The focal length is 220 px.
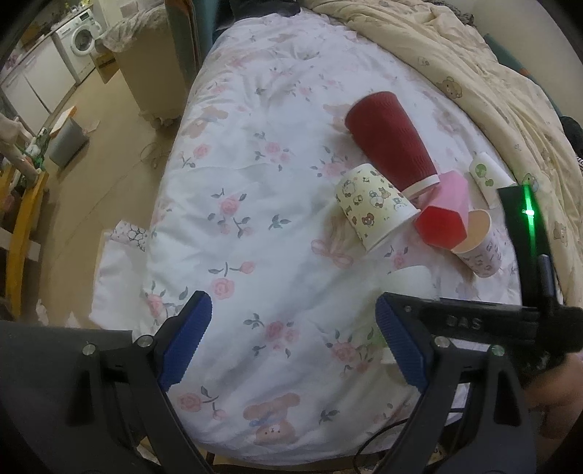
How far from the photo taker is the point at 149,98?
61.0 centimetres

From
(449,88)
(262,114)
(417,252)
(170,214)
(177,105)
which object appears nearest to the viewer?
(170,214)

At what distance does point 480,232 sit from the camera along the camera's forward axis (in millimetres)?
193

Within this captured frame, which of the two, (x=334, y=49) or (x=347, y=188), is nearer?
(x=347, y=188)

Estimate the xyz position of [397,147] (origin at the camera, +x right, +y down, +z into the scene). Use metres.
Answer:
(0.118, -0.098, 0.221)

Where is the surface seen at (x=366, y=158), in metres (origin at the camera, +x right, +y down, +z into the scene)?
(0.097, -0.099, 0.272)

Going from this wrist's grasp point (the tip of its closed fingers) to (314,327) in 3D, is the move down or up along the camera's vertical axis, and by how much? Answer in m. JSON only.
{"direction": "down", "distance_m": 0.051}

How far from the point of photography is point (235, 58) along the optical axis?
297 mm

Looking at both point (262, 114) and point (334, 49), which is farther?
point (334, 49)

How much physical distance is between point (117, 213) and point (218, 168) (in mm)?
809

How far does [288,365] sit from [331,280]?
0.298 feet

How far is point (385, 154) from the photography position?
0.23 meters

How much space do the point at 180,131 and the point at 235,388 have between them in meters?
0.31

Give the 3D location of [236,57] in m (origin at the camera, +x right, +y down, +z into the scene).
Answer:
(-0.100, -0.316, 0.299)

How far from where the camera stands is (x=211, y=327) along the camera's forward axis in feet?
0.56

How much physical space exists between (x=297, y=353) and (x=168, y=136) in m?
1.00

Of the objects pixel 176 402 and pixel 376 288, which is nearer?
pixel 176 402

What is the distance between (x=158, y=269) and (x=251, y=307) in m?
0.10

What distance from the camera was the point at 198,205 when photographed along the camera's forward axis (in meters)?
0.21

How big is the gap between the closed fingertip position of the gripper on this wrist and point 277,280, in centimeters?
7.6

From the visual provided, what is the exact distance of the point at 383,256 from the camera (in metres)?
0.23

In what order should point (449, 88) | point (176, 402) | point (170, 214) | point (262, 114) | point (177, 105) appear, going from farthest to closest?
point (177, 105) → point (449, 88) → point (262, 114) → point (170, 214) → point (176, 402)

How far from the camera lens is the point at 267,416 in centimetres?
15.2

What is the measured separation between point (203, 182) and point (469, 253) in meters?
0.31

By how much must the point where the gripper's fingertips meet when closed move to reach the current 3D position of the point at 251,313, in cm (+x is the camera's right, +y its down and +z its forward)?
(-3.6, 3.4, 5.6)

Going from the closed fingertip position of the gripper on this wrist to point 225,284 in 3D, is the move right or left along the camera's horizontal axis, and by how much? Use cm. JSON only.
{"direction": "left", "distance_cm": 6.2}

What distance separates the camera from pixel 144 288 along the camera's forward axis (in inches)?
6.98
